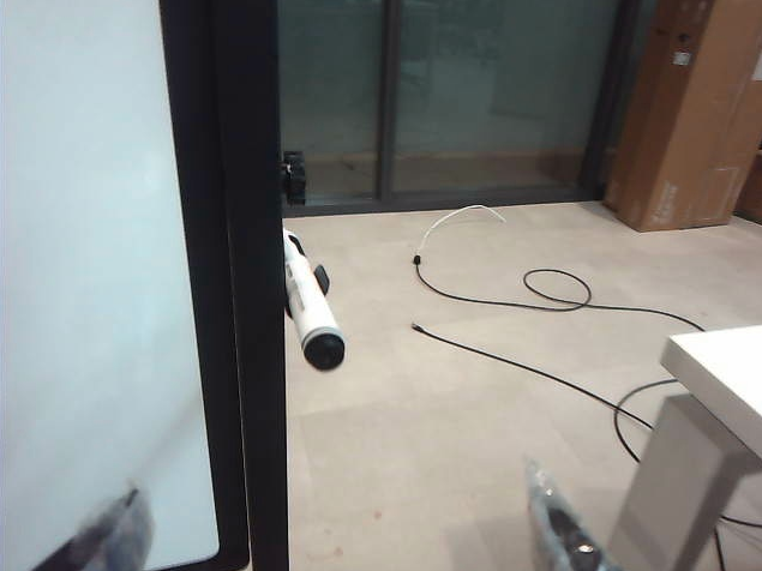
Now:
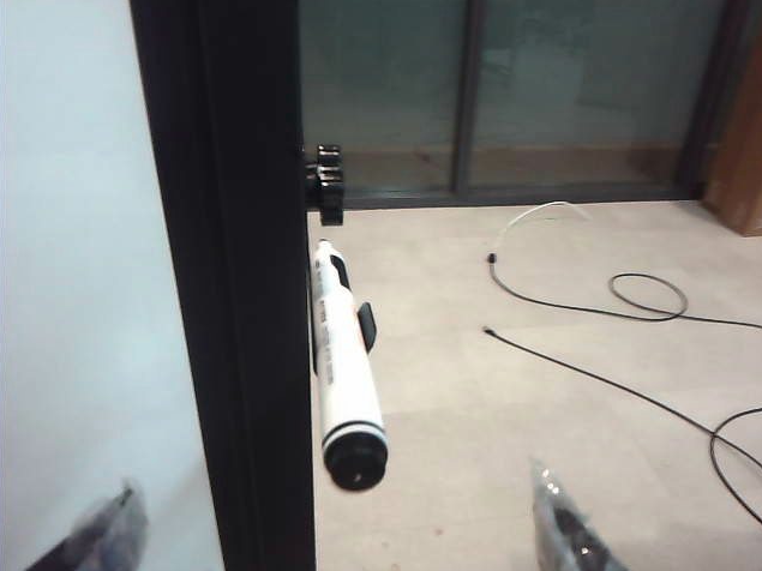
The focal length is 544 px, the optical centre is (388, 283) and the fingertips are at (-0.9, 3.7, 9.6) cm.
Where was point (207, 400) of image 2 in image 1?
[205, 334]
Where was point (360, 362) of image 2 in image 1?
[321, 299]
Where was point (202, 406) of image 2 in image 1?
[201, 340]
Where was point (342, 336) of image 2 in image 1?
[306, 284]
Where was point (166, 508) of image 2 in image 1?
[166, 437]
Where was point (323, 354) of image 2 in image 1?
[293, 296]
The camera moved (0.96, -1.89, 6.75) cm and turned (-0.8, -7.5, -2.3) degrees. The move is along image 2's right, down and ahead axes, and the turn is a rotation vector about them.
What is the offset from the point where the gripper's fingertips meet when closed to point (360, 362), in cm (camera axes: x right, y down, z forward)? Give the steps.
Match in image 1: (321, 299)
Lens distortion: small
Corrected for the turn = (321, 299) rotated by (0.8, 7.5, 2.3) degrees = (392, 290)
Shift in y = 290 - 362 = -72 px
Pixels from centre = 290 - 283 = 7 px
Depth = (focal length * move down - pixels from centre * move ahead) / shift = (544 * (-1.89) - 7 * 6.75) / (-72) = (-1028.16 - 47.25) / (-72) = -1075.41 / (-72) = 14.9 cm
Right of the camera = (x - centre x) * depth / focal length = (360 - 388) * 14.9 / 544 = -0.8 cm
Down from the camera = (y - centre y) * depth / focal length = (362 - 283) * 14.9 / 544 = 2.2 cm
Offset = (right, down, depth) - fingertips = (-0.8, 2.2, 14.9) - (-0.9, 3.7, 9.6) = (0.1, -1.5, 5.3) cm
If I closed now, would that point be between the fingertips? no
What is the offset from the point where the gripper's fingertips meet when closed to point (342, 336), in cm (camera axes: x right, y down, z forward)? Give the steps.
Match in image 1: (306, 284)
Lens distortion: small
Corrected for the turn = (306, 284) rotated by (0.8, 7.5, 2.3) degrees = (378, 275)
Shift in y = 275 - 336 = -61 px
Pixels from centre = 275 - 283 = -8 px
Depth = (focal length * move down - pixels from centre * move ahead) / shift = (544 * (-1.89) - (-8) * 6.75) / (-61) = (-1028.16 - (-54)) / (-61) = -974.16 / (-61) = 16.0 cm
Right of the camera = (x - centre x) * depth / focal length = (342 - 388) * 16.0 / 544 = -1.4 cm
Down from the camera = (y - centre y) * depth / focal length = (336 - 283) * 16.0 / 544 = 1.6 cm
Offset = (right, down, depth) - fingertips = (-1.4, 1.6, 16.0) - (-0.9, 3.7, 9.6) = (-0.5, -2.1, 6.4) cm
If I closed now, would that point be between the fingertips? no
